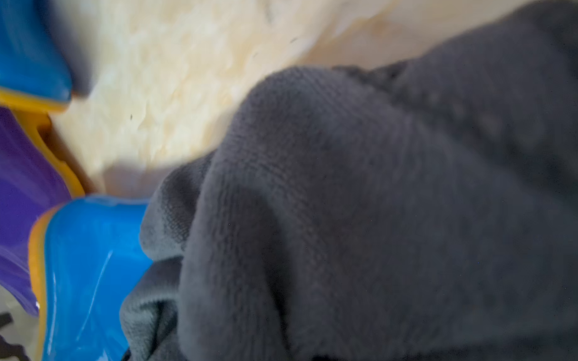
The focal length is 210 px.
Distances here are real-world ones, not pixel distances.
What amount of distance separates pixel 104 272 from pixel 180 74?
15.3 cm

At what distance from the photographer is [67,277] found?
16.0 centimetres

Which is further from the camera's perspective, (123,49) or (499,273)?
(123,49)

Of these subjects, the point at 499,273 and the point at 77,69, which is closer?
the point at 499,273

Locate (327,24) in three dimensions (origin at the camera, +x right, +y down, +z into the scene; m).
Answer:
(0.019, -0.072, 0.102)

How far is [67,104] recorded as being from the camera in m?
0.180

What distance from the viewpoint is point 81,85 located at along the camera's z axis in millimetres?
201

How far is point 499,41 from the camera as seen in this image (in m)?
0.079

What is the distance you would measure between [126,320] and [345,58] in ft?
0.539

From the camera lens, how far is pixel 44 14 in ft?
0.671

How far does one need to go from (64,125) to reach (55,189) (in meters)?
0.070

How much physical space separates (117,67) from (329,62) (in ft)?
0.601

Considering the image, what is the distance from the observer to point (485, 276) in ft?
0.256

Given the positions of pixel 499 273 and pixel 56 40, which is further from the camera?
pixel 56 40

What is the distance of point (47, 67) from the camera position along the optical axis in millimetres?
170

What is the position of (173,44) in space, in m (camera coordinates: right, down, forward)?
(-0.081, -0.090, 0.144)

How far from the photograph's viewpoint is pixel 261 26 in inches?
4.57
